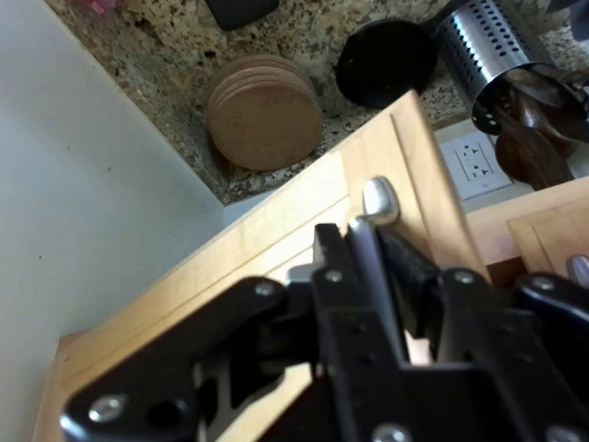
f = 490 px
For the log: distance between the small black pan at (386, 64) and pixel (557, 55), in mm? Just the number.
252

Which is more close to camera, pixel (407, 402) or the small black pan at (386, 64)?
pixel (407, 402)

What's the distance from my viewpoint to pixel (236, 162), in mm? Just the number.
814

